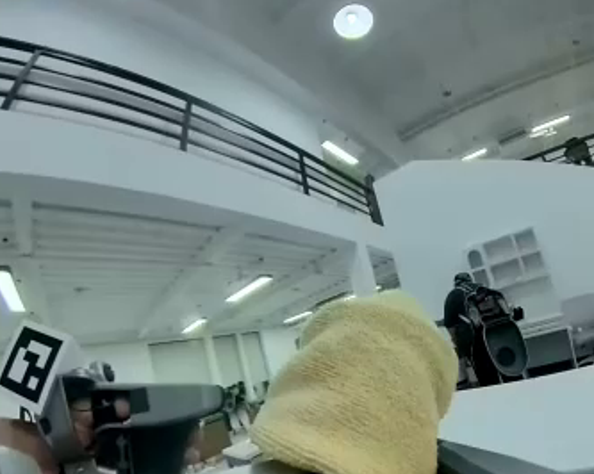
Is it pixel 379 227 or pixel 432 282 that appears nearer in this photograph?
pixel 432 282

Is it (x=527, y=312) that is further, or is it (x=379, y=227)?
(x=379, y=227)

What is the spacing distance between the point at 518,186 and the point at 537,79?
14.733ft

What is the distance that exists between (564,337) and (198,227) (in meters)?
4.259

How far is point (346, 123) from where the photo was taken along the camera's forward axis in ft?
16.429

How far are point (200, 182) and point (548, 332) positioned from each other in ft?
12.216

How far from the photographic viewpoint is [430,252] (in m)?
3.480

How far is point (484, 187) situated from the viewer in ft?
10.242

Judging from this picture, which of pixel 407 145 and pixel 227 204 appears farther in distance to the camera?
pixel 407 145

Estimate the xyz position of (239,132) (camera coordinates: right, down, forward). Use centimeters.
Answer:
(-69.5, -121.0, 334.0)

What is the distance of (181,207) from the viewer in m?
2.325

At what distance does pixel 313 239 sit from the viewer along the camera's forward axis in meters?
3.323

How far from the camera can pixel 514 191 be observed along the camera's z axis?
2810 mm

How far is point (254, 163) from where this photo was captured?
118.28 inches

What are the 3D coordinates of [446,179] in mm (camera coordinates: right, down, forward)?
(2089, -943, 3569)

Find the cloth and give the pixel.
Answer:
[368, 394]

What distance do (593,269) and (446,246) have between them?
196.9cm

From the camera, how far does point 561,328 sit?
1.803 metres
